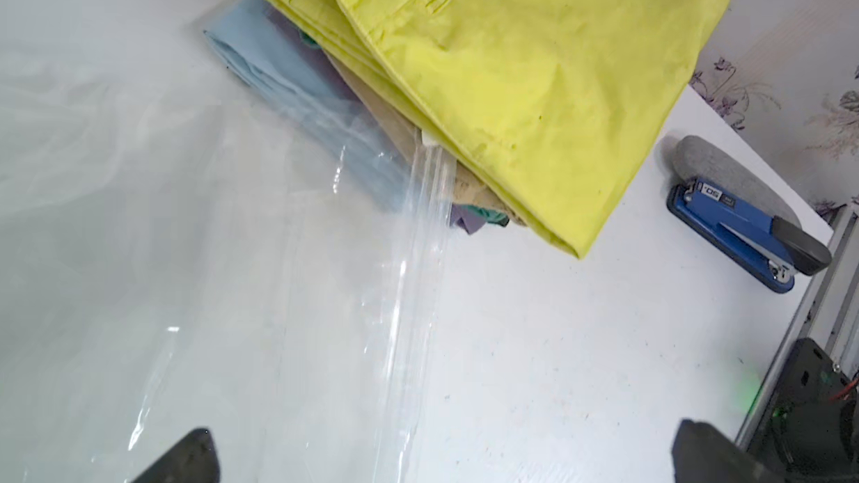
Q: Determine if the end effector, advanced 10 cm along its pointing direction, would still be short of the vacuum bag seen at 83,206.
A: Yes.
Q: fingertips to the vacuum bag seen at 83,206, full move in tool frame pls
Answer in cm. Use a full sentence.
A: The fingertips will meet the vacuum bag seen at 83,206 after a gripper-frame move of 26.6 cm left, 7.8 cm down and 23.2 cm forward.
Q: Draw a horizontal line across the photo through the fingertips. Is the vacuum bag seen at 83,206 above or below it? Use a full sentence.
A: In the photo, the vacuum bag seen at 83,206 is above the fingertips.
